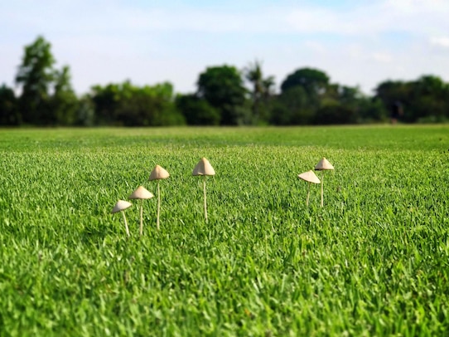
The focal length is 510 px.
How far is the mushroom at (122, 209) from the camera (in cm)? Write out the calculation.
Endpoints: (130, 202), (127, 236)
Physical size ~ 22.3 cm
Apparent size = sqrt((130 - 127)**2 + (236 - 202)**2) = 34 px
Distance = focal length * physical size / apparent size = 510 * 22.3 / 34 = 334.5 cm
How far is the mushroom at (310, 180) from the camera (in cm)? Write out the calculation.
Endpoints: (299, 174), (308, 205)
Physical size ~ 27.4 cm
Apparent size = sqrt((308 - 299)**2 + (205 - 174)**2) = 32 px
Distance = focal length * physical size / apparent size = 510 * 27.4 / 32 = 436.7 cm
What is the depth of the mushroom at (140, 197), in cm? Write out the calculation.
Endpoints: (152, 193), (140, 235)
Physical size ~ 28.0 cm
Apparent size = sqrt((152 - 140)**2 + (235 - 193)**2) = 44 px
Distance = focal length * physical size / apparent size = 510 * 28.0 / 44 = 324.5 cm
